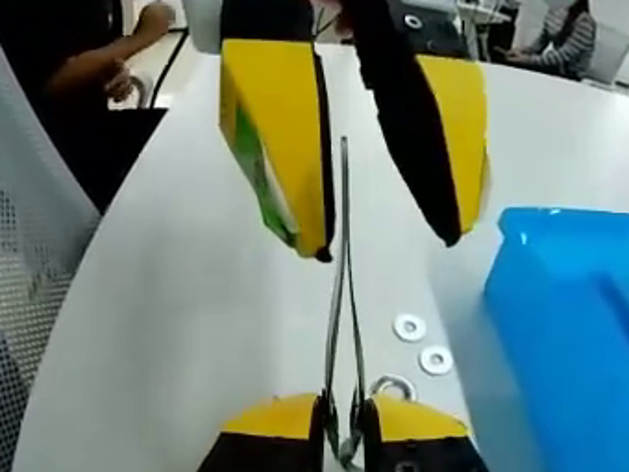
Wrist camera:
[INFO] point (130, 15) camera distance (mm): 3136
[INFO] the blue container near (624, 360) camera distance (mm): 158
[INFO] point (313, 113) camera distance (mm): 78
[INFO] point (91, 284) camera distance (mm): 192
[INFO] point (178, 424) camera distance (mm): 140
